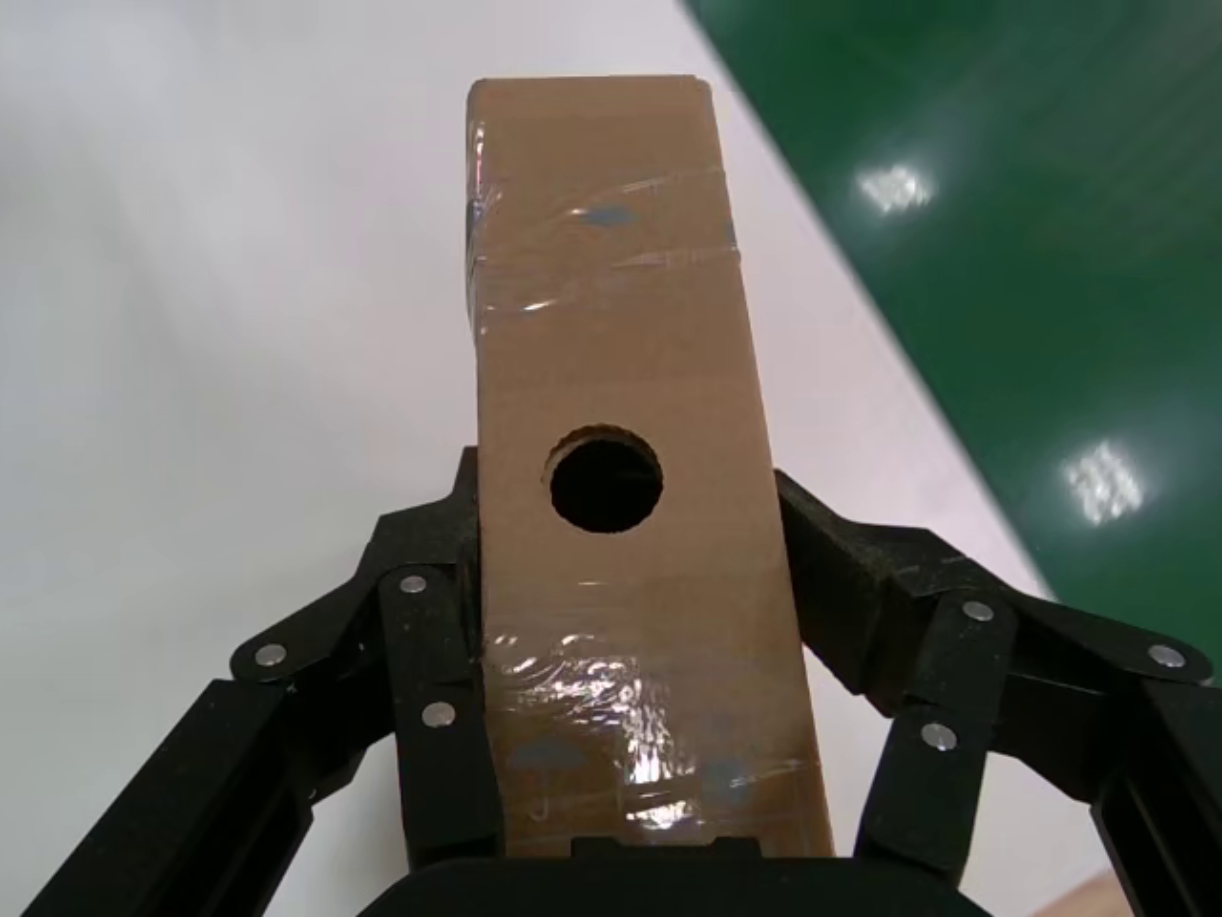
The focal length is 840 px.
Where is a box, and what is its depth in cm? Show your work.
Position in the image: (613, 327)
Opposite edges: (480, 495), (769, 450)
Size in pixels = sqrt((769 - 480)**2 + (495 - 450)**2) = 292 px
True size ~ 4.7 cm
Depth = focal length * true size / size in pixels = 840 * 4.7 / 292 = 13.5 cm
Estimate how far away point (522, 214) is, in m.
0.152
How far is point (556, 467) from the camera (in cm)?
13.6
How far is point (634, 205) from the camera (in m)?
0.153
